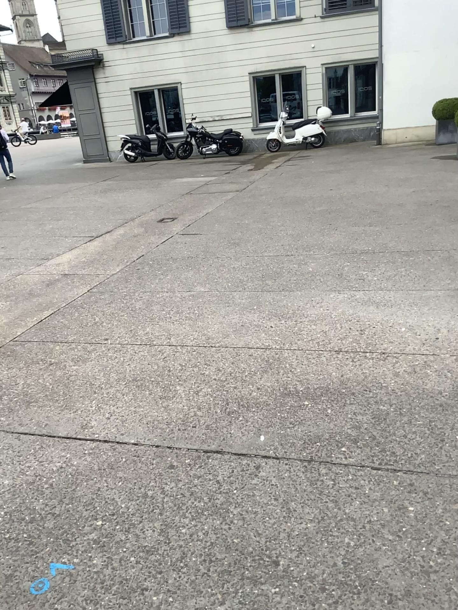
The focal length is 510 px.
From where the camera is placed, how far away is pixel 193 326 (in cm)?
391

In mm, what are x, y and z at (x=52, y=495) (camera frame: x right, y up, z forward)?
(-802, -903, 2320)

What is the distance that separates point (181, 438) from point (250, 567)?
2.85 ft

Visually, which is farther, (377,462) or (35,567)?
(377,462)

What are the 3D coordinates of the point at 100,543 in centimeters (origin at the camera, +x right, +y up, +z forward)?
(-51, -98, 203)

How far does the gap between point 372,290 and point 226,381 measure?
1.73m

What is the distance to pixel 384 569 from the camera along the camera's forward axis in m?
1.75

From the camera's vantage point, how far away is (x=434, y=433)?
7.79ft

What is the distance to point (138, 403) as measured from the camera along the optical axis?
9.75 feet

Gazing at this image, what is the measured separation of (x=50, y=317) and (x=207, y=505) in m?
2.85

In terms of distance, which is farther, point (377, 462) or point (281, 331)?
point (281, 331)

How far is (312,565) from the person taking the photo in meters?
1.80

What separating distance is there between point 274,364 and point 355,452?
96cm

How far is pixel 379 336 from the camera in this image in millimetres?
3396

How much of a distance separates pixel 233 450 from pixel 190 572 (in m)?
0.68

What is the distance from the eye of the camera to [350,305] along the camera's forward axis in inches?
156

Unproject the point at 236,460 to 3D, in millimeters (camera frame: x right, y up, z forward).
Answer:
(39, -761, 2387)

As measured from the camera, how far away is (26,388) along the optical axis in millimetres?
3311

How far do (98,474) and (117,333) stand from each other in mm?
1659

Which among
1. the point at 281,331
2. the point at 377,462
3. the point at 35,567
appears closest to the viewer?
the point at 35,567

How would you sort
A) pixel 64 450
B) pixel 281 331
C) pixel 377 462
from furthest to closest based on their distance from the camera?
pixel 281 331 → pixel 64 450 → pixel 377 462

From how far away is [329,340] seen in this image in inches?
135
